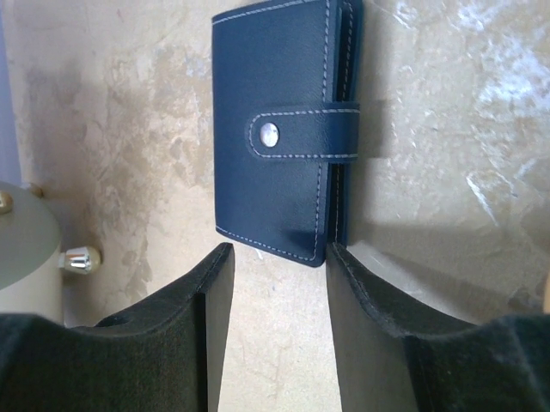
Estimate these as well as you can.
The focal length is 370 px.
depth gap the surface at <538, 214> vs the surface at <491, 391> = 8 centimeters
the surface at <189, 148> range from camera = 23 centimeters
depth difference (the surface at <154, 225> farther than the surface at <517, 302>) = 15 centimeters
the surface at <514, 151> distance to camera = 12 centimeters
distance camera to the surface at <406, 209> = 14 centimeters
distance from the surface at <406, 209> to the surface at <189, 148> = 14 centimeters
